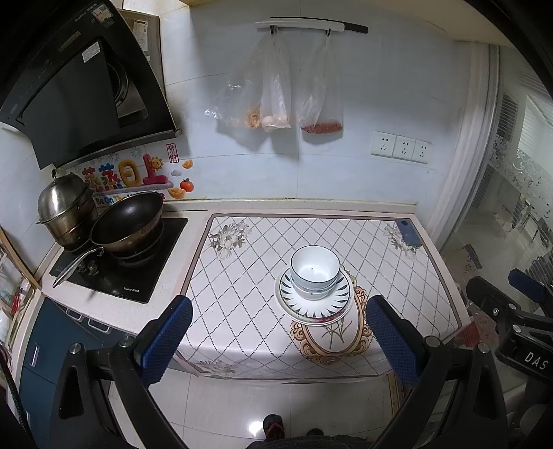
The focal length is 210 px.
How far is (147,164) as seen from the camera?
2.306 ft

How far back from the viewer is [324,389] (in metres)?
0.920

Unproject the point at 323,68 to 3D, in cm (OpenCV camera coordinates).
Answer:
(13.2, -47.7, 45.5)

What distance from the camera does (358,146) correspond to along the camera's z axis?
65.0 cm

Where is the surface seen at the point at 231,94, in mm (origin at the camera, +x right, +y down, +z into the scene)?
(-128, -391, 482)

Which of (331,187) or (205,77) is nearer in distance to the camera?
(205,77)

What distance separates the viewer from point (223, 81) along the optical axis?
0.509m

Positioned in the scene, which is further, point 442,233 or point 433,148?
point 442,233

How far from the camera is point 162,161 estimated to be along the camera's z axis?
699mm

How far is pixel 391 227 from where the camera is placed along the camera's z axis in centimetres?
74.7

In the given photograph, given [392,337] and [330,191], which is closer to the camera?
[392,337]

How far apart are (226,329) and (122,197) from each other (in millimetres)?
814

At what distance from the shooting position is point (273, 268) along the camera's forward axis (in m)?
0.615

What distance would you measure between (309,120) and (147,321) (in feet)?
2.426

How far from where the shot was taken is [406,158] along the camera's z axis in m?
0.658

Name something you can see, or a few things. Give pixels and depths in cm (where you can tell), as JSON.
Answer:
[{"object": "steel pot", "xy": [67, 207]}, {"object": "blue phone", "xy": [408, 233], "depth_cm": 71.2}, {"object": "black wok", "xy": [126, 219], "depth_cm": 67.6}]

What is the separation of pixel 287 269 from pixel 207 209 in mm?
465

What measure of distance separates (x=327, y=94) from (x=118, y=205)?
2.789 ft
